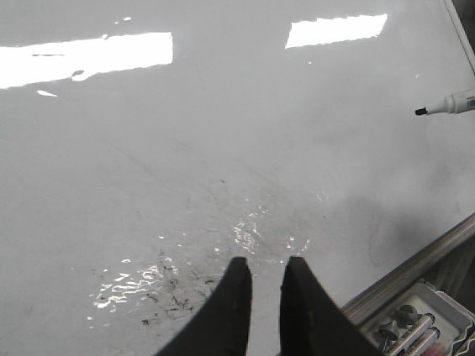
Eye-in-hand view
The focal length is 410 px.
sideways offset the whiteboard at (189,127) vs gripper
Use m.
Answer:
0.053 m to the left.
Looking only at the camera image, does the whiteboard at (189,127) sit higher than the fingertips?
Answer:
Yes.
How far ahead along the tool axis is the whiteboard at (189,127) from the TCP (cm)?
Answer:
18.2 cm.
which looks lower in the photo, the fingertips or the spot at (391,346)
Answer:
The spot at (391,346).
